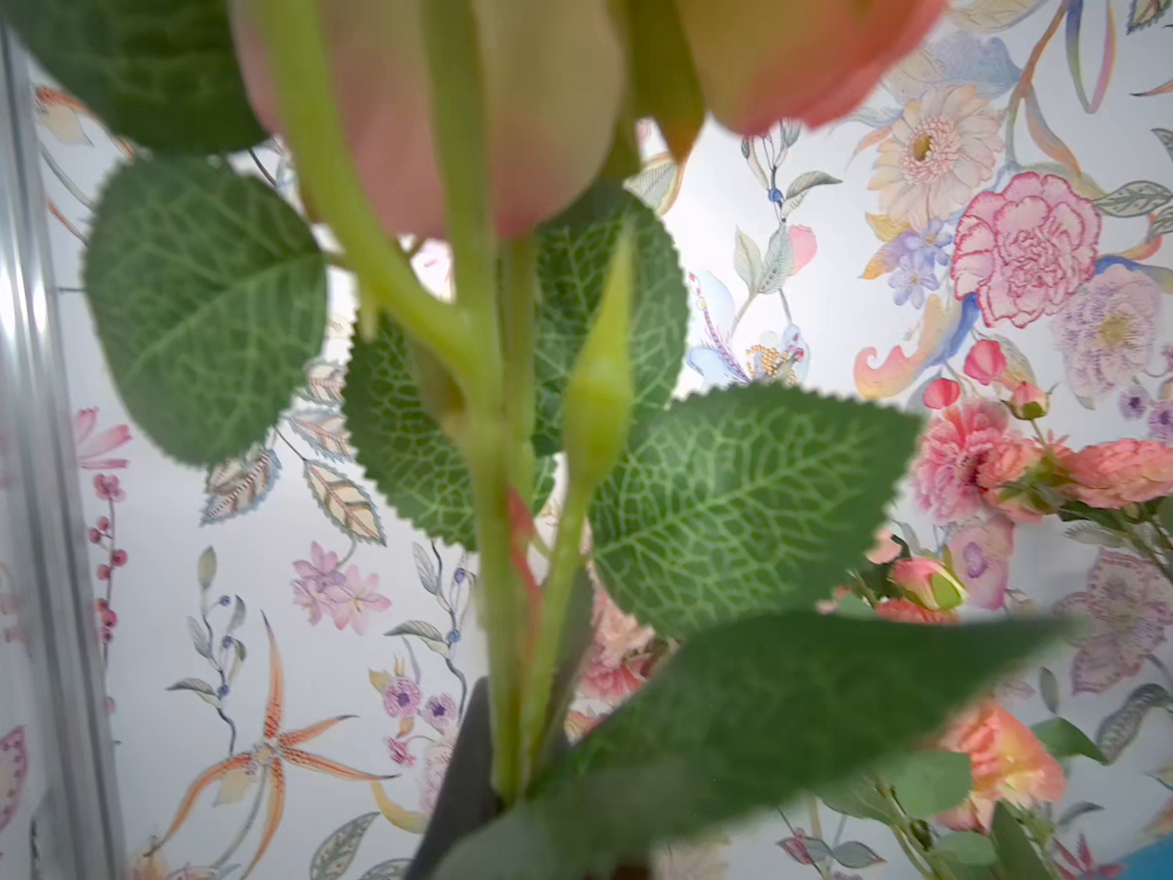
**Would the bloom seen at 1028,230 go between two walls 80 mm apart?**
No

